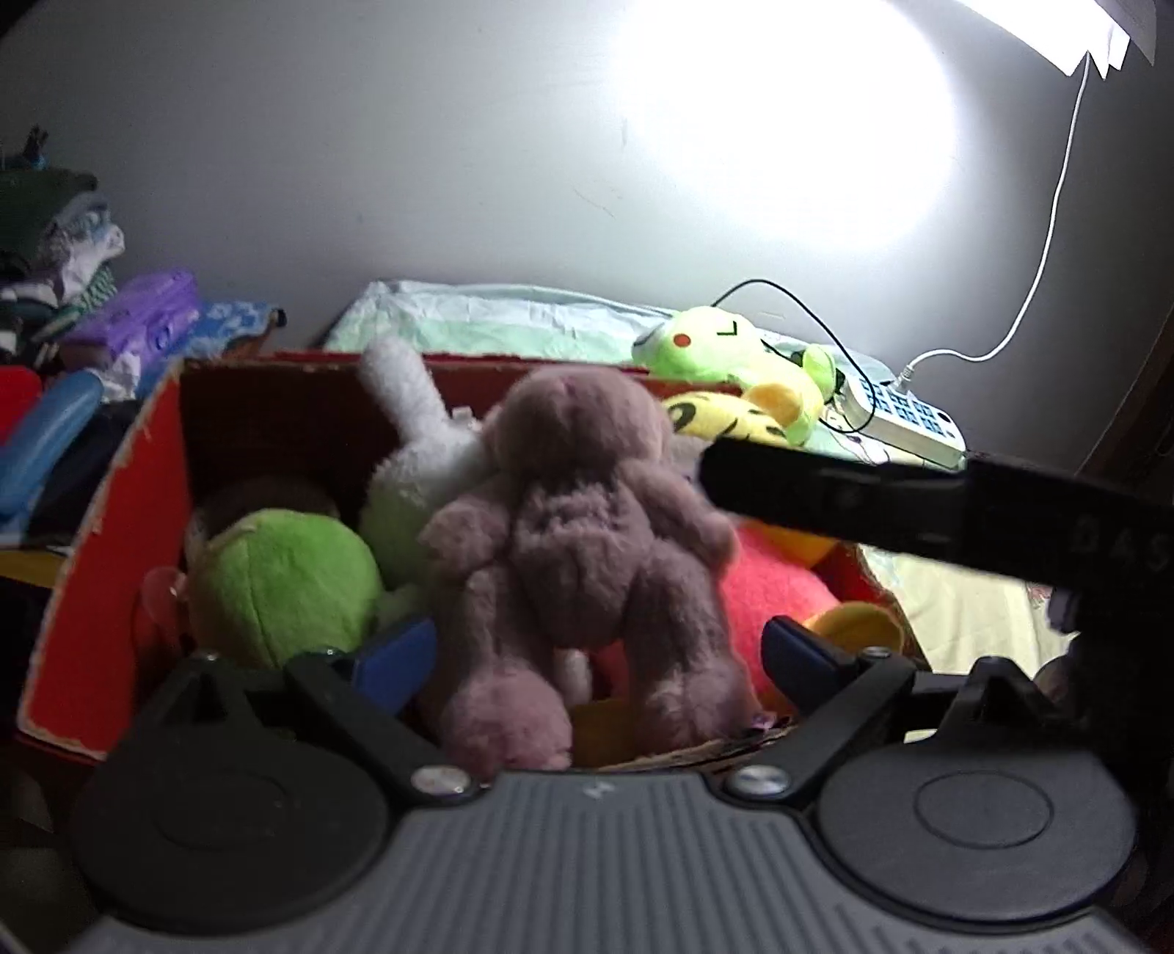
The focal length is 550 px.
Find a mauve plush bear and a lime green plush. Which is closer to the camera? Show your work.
Mauve plush bear: pixel (580, 529), depth ≈ 16.8 cm
Lime green plush: pixel (727, 353), depth ≈ 48.8 cm
Depths: 16.8 < 48.8
Closer: mauve plush bear
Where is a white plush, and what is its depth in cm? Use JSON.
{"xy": [419, 456], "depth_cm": 20.1}
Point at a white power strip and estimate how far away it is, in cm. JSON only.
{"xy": [903, 426], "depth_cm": 56.6}
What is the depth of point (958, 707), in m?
0.071
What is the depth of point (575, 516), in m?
0.174
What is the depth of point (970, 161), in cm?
57.5
